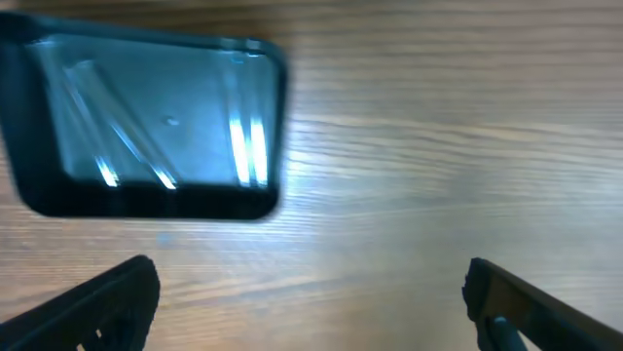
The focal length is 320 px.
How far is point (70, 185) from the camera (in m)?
0.26
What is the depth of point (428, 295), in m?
0.36
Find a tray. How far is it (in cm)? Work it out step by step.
Location: (39, 190)
Edge pixels: (132, 216), (145, 31)
Apparent size = √((145 - 132)² + (216 - 31)²) = 185 px
Actual size ≈ 14.4 cm
Distance = focal length · actual size / apparent size = 320 · 14.4 / 185 = 24.9 cm
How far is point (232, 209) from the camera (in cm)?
28.0
